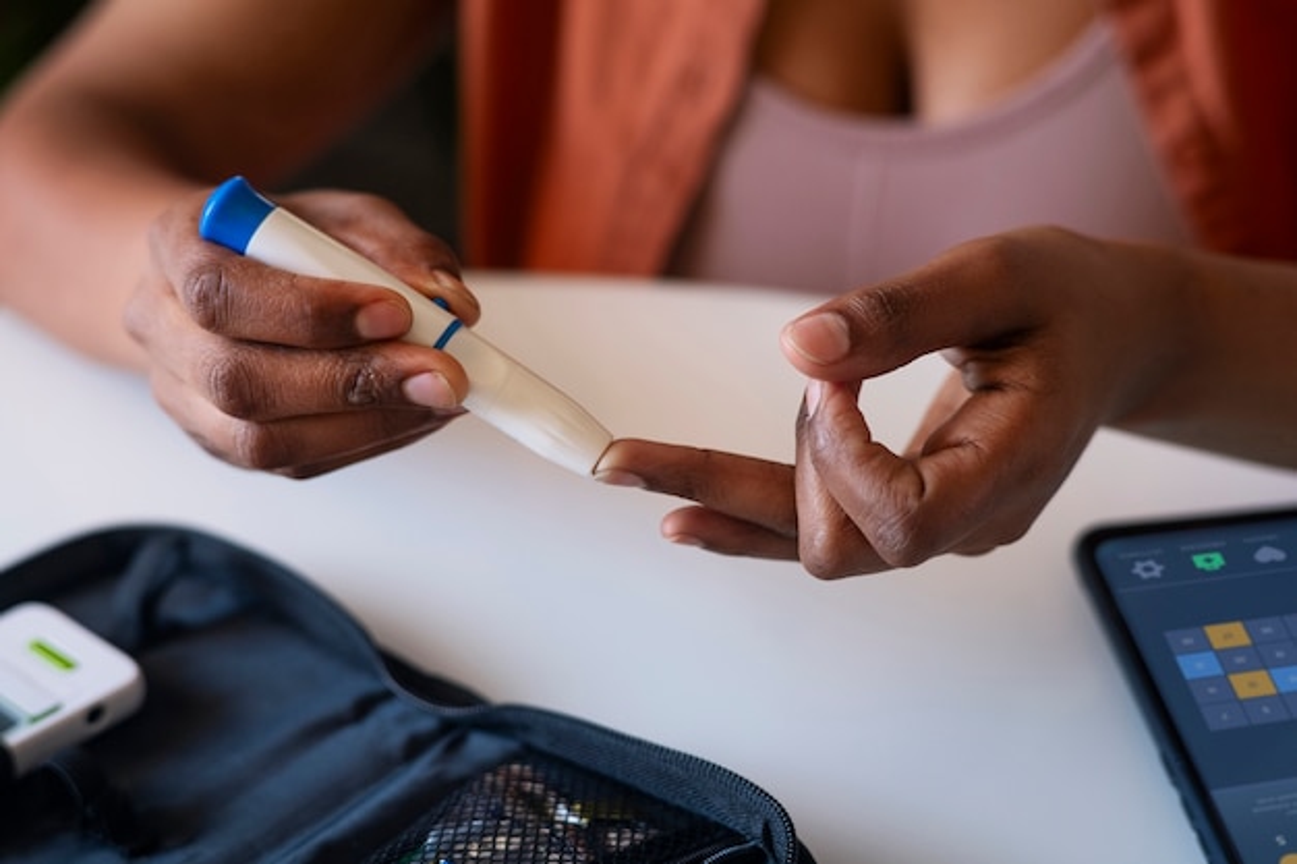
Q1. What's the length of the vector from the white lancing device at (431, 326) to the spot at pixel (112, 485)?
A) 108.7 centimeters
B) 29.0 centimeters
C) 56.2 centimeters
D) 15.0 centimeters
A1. D

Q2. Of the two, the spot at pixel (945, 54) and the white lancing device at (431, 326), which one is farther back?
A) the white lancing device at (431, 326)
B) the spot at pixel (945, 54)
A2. B

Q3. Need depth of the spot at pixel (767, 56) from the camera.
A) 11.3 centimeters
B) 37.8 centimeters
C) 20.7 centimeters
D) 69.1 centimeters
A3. D

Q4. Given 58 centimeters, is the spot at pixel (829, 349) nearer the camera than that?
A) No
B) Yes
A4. B

